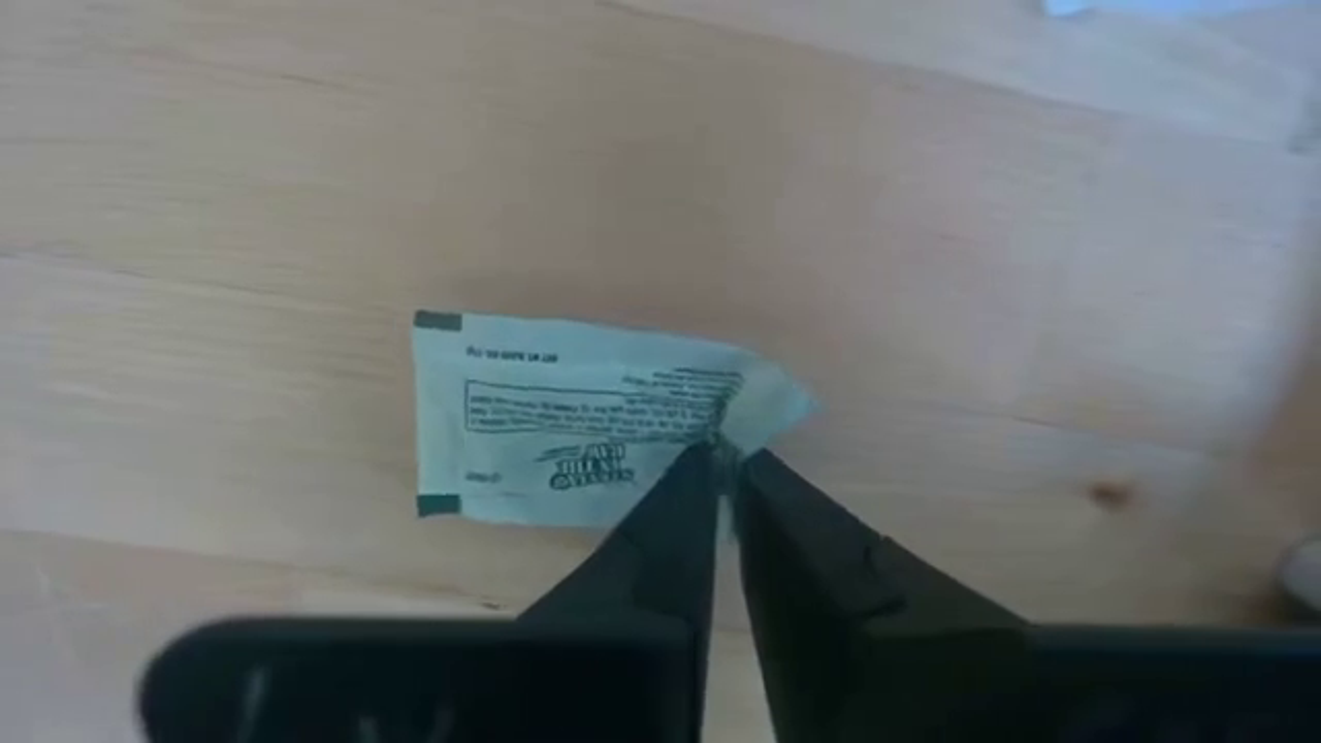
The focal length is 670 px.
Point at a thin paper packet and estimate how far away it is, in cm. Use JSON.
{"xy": [566, 403], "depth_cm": 9.9}
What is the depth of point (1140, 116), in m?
0.091
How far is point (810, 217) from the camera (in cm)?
9.4
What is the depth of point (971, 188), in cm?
9.3
